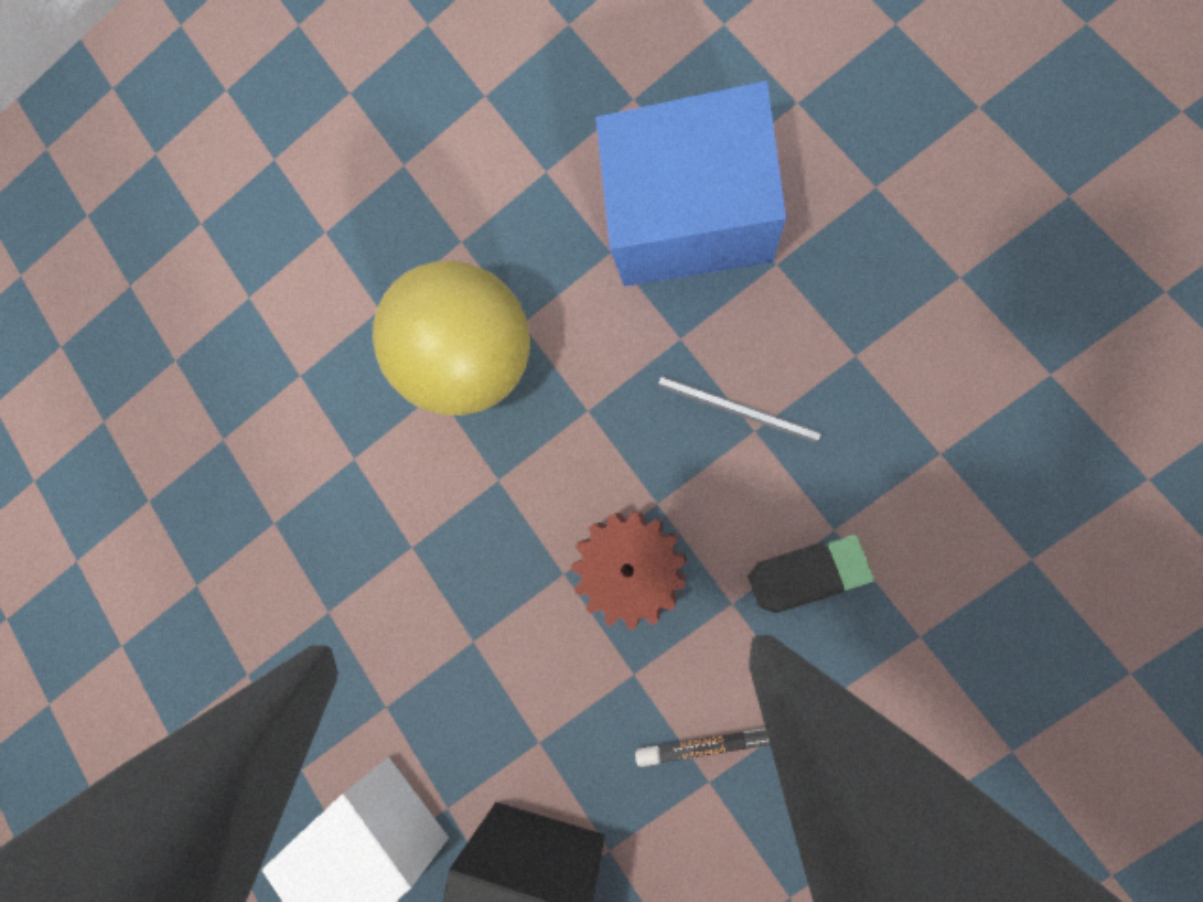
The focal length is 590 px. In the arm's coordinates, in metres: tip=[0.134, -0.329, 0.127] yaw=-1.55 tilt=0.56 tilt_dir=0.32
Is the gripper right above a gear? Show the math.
Gear: at (619, 581)
Going straight down, the gripper lands at: (637, 564)
Gap right in the image ≈ -0.008 m
Gap up in the image ≈ -0.008 m
Image right, in the arm's axes = (cos(yaw), sin(yaw)) = (cos(-1.55), sin(-1.55)) = (0.021, -1.000)
Image up, in the arm's axes = (-sin(yaw), cos(yaw)) = (1.000, 0.021)
Move = gap right * image right + gap up * image up = -0.008 * (0.021, -1.000) + (-0.008) * (1.000, 0.021) = (-0.008, 0.008) m
Target = tip + move = (0.134, -0.329) + (-0.008, 0.008) = (0.126, -0.321) m
Distance to move = sqrt((-0.008)^2 + 0.008^2) = 0.011 m
Lined up (within 0.02 m)? 0.011 < 0.02, so yes
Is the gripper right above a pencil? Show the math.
Pencil: at (702, 746)
Going straight down, the gripper lands at: (637, 564)
Gap right in the image ≈ 0.024 m
Gap up in the image ≈ -0.080 m
Image right, in the arm's axes = (cos(yaw), sin(yaw)) = (cos(-1.55), sin(-1.55)) = (0.021, -1.000)
Image up, in the arm's axes = (-sin(yaw), cos(yaw)) = (1.000, 0.021)
Move = gap right * image right + gap up * image up = 0.024 * (0.021, -1.000) + (-0.080) * (1.000, 0.021) = (-0.079, -0.026) m
Target = tip + move = (0.134, -0.329) + (-0.079, -0.026) = (0.055, -0.355) m
Distance to move = sqrt((-0.079)^2 + (-0.026)^2) = 0.083 m
Lined up (within 0.02 m)? 0.083 >= 0.02, so no
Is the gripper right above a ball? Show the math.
Ball: at (452, 337)
Going straight down, the gripper lands at: (637, 564)
Gap right in the image ≈ -0.064 m
Gap up in the image ≈ 0.091 m
Image right, in the arm's axes = (cos(yaw), sin(yaw)) = (cos(-1.55), sin(-1.55)) = (0.021, -1.000)
Image up, in the arm's axes = (-sin(yaw), cos(yaw)) = (1.000, 0.021)
Move = gap right * image right + gap up * image up = -0.064 * (0.021, -1.000) + 0.091 * (1.000, 0.021) = (0.090, 0.066) m
Target = tip + move = (0.134, -0.329) + (0.090, 0.066) = (0.224, -0.263) m
Distance to move = sqrt(0.090^2 + 0.066^2) = 0.112 m
Lined up (within 0.02 m)? 0.112 >= 0.02, so no
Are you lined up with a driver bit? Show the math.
Driver bit: at (739, 410)
Going straight down, the gripper lands at: (637, 564)
Gap right in the image ≈ 0.046 m
Gap up in the image ≈ 0.066 m
Image right, in the arm's axes = (cos(yaw), sin(yaw)) = (cos(-1.55), sin(-1.55)) = (0.021, -1.000)
Image up, in the arm's axes = (-sin(yaw), cos(yaw)) = (1.000, 0.021)
Move = gap right * image right + gap up * image up = 0.046 * (0.021, -1.000) + 0.066 * (1.000, 0.021) = (0.067, -0.045) m
Target = tip + move = (0.134, -0.329) + (0.067, -0.045) = (0.201, -0.374) m
Distance to move = sqrt(0.067^2 + (-0.045)^2) = 0.081 m
Lined up (within 0.02 m)? 0.081 >= 0.02, so no
